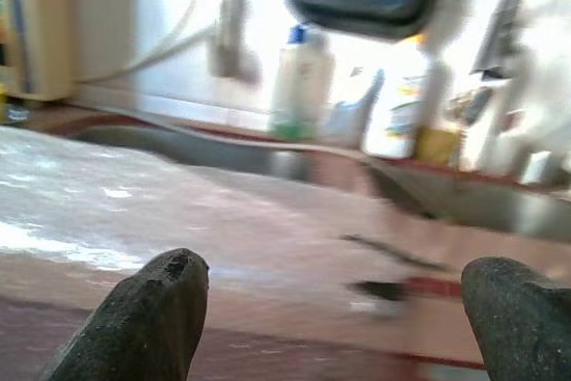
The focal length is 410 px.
**Question:** Across, is the white plastic bottle near (393, 124) bigger than 0.05 m?
a. No
b. Yes
**Answer:** b.

**Question:** How far back from the lens is the white plastic bottle near (393, 124)?
a. 0.376 m
b. 0.774 m
c. 1.110 m
d. 0.540 m
**Answer:** b.

**Question:** How much distance lies between the blue cap near (297, 35) and the white plastic bottle near (393, 124), point to point?
a. 0.511 m
b. 0.237 m
**Answer:** b.

